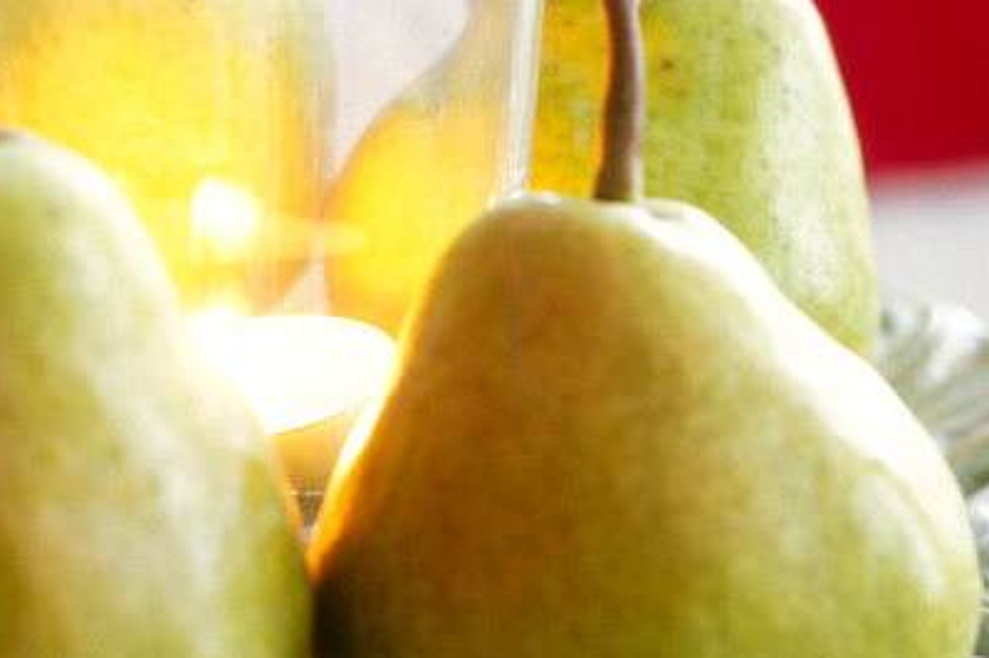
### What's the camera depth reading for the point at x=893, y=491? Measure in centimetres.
51.0 cm.

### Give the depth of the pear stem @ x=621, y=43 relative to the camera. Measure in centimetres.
51.8 cm.

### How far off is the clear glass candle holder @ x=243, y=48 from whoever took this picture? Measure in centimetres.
53.8 cm.

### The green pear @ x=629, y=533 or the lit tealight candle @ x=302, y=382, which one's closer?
The green pear.

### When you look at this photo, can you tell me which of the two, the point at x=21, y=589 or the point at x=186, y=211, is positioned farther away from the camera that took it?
The point at x=186, y=211.

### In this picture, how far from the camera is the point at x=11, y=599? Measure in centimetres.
47.4 cm.

